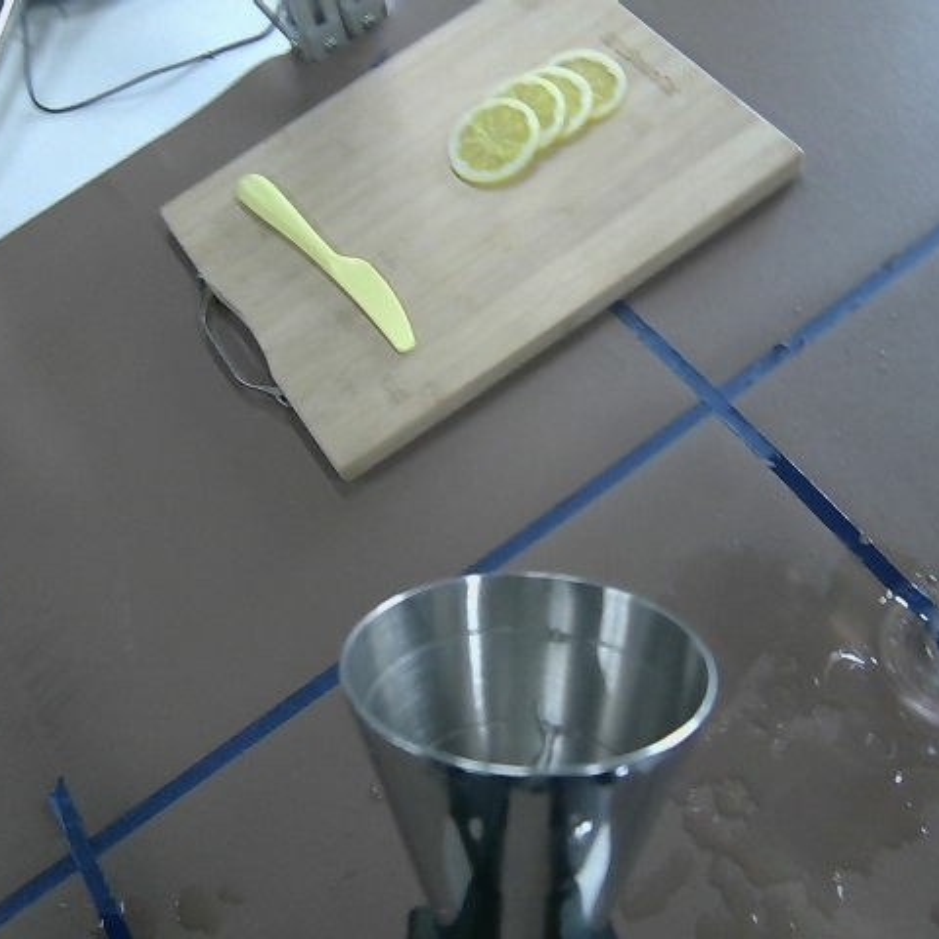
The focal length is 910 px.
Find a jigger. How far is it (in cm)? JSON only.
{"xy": [499, 803], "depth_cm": 17.2}
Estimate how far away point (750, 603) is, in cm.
44.1
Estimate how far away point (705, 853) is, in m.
0.404
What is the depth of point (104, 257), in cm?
58.5
